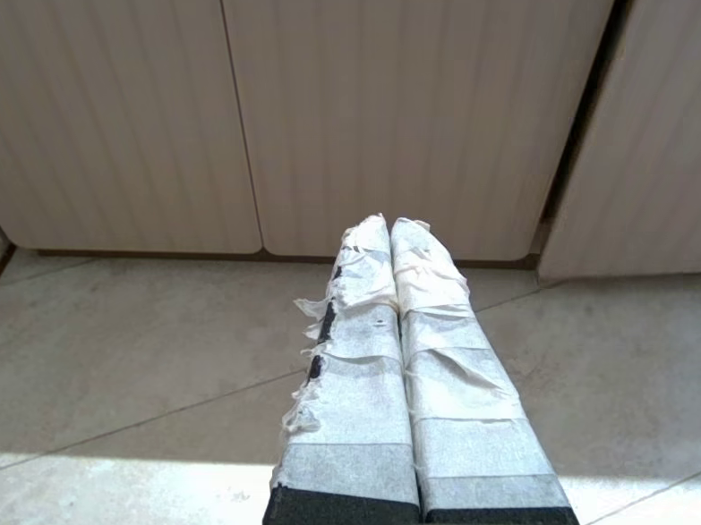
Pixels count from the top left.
How far is the spot at pixel (x=124, y=251) located from the grey floor tiles at (x=125, y=375)? Round it.

26 cm.

Guess how far the grey floor tiles at (x=125, y=375) is from the lens. Round it.

86 cm.

Can you tell if the spot at pixel (x=124, y=251) is closer to the camera than the spot at pixel (x=184, y=114)? Write 1 for yes and 0 for no.

0

Which is nearer to the camera, would you say: the spot at pixel (x=80, y=292) or the spot at pixel (x=14, y=401)?

The spot at pixel (x=14, y=401).

